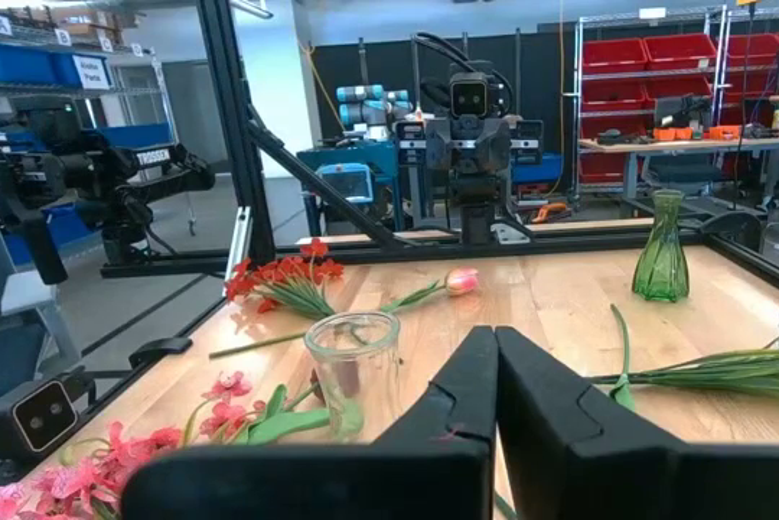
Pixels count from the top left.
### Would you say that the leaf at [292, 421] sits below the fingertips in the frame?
yes

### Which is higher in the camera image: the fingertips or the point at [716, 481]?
the fingertips

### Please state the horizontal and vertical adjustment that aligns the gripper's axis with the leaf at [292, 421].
0.141 m to the left, 0.197 m down

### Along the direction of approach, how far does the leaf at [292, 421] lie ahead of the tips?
0.211 m

